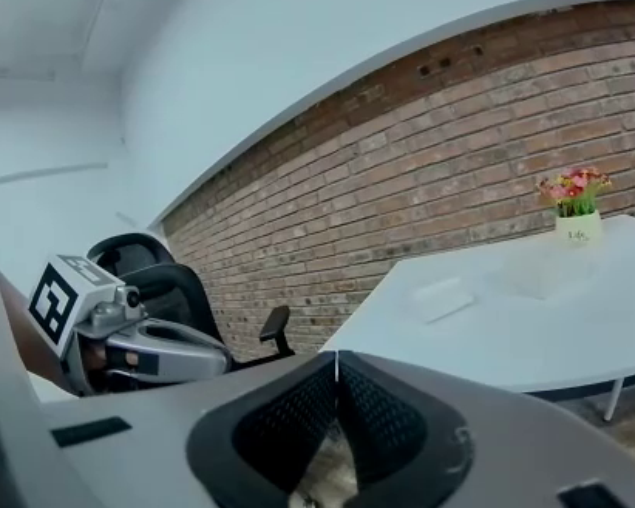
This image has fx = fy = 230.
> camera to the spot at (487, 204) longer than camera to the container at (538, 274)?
Yep.
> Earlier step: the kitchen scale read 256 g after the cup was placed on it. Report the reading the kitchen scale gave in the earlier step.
256 g
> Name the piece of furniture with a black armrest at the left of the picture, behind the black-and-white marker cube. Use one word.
chair
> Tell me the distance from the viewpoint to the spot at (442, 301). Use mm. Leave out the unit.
375
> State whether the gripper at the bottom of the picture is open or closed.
closed, tips together
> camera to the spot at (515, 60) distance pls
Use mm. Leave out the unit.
442
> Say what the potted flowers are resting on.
on the white table
